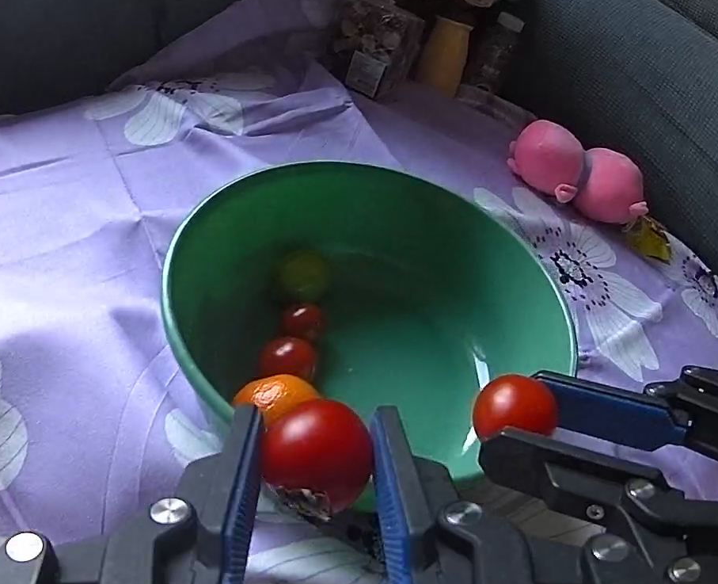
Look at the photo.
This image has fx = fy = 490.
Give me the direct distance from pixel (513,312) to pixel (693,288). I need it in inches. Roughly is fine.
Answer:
17 in
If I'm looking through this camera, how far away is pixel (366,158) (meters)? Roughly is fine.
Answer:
0.44 m
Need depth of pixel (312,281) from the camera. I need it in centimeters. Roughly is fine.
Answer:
29 cm
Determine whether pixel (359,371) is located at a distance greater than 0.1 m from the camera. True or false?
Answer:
true
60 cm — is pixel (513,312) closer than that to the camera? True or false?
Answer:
true
